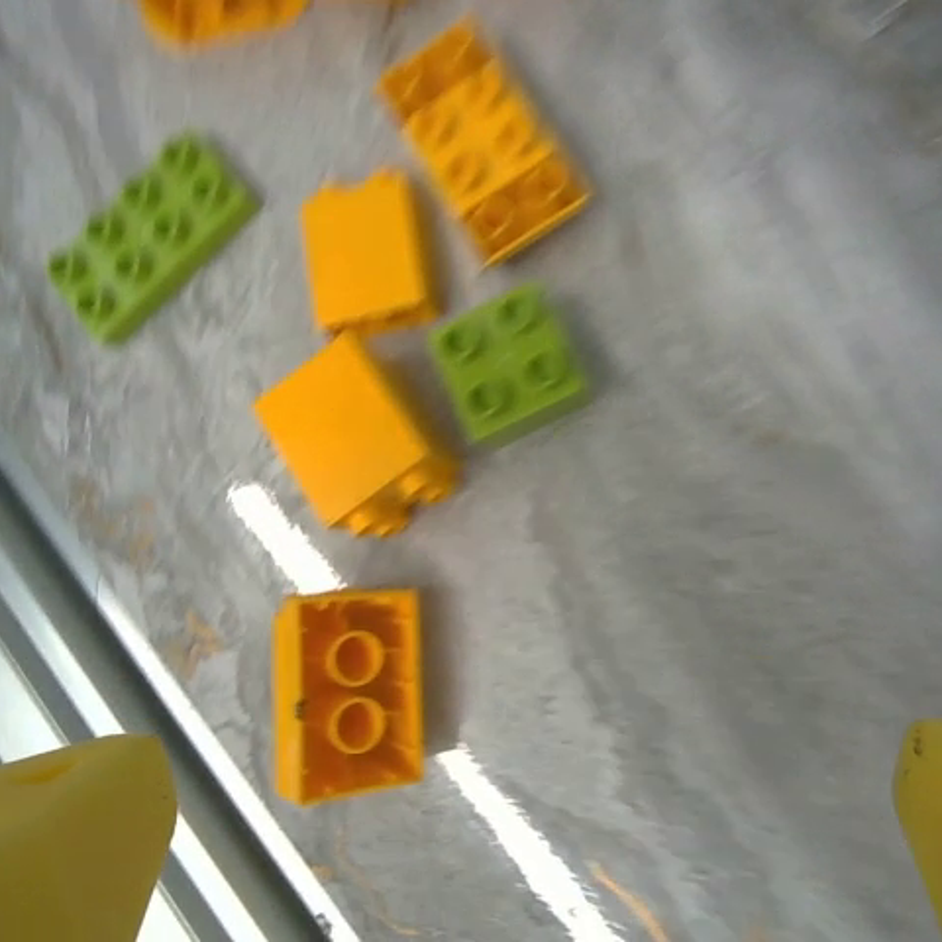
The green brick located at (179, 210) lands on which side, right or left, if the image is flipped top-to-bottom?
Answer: left
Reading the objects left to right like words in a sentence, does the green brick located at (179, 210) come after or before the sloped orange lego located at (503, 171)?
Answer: before
